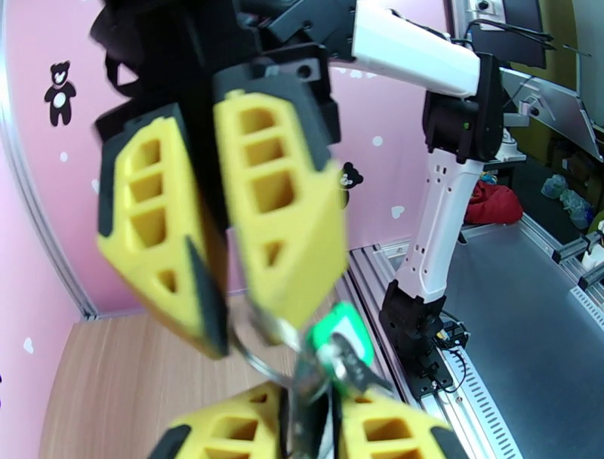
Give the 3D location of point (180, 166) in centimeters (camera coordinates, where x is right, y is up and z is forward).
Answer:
(-3.3, 1.8, 7.5)

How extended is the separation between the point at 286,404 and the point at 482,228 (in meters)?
0.837

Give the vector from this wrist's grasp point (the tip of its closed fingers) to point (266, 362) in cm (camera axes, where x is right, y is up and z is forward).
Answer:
(-7.6, -16.9, 42.6)

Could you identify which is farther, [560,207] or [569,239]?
[560,207]

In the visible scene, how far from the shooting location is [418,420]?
0.063 m

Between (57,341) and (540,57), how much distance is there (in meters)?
1.227

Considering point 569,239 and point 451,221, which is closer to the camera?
point 451,221

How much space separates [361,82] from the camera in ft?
1.881

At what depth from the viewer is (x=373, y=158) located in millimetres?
664

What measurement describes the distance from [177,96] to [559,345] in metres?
0.659

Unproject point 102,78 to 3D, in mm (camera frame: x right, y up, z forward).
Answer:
(-417, 319, 460)

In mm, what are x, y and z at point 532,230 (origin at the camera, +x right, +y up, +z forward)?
(626, 18, 715)

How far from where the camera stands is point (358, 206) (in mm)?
718

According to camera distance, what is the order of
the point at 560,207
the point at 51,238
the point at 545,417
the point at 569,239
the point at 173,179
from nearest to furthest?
the point at 173,179
the point at 545,417
the point at 51,238
the point at 569,239
the point at 560,207

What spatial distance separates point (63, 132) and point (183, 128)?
66.8cm

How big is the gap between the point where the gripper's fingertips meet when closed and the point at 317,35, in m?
0.180

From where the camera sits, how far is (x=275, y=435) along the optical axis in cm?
6.0

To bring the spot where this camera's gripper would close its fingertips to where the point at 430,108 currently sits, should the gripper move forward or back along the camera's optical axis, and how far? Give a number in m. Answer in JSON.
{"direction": "forward", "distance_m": 0.229}

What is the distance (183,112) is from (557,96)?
79.1 centimetres

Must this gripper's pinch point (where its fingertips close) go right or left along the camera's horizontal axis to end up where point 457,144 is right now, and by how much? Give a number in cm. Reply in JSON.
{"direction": "right", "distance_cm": 16.3}

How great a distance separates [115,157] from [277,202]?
0.051m

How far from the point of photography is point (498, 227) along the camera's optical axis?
753 mm

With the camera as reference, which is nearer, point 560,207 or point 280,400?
point 280,400

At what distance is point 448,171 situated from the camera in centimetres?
33.4

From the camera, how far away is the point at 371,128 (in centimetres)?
62.9

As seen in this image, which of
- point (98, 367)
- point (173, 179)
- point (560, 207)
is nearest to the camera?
point (173, 179)

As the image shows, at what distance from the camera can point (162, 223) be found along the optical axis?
0.068m
